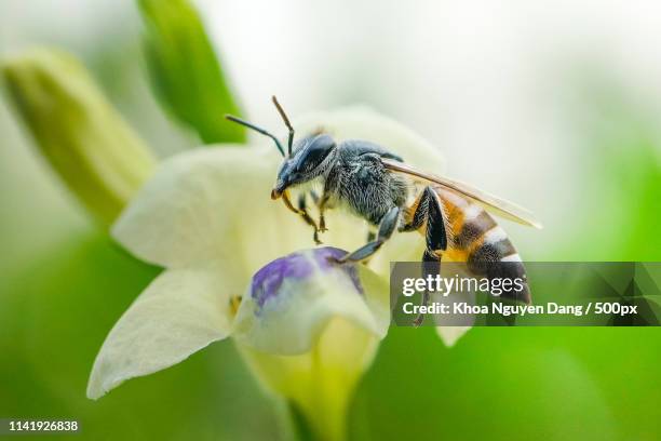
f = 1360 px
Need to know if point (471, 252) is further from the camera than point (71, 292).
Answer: no
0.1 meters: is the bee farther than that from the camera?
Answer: no
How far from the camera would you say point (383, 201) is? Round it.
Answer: 0.05 meters
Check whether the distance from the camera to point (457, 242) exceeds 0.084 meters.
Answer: no
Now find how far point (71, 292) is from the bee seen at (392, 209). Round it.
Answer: 0.03 meters
